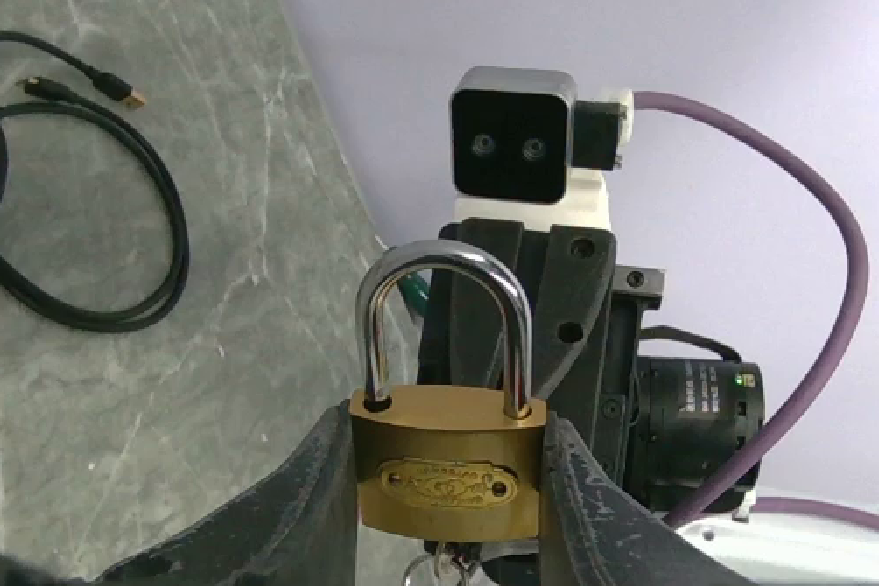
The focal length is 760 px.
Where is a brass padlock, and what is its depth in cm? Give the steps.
Position in the image: (445, 436)
Opposite edges: (449, 242), (449, 541)
Span in the image = 541 − 242 = 299 px
Actual span ≈ 5.3 cm
Distance = focal length × actual span ÷ span in the image = 760 × 5.3 ÷ 299 = 13.5 cm
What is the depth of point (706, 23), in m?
0.648
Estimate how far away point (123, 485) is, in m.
0.419
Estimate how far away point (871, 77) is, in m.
0.619
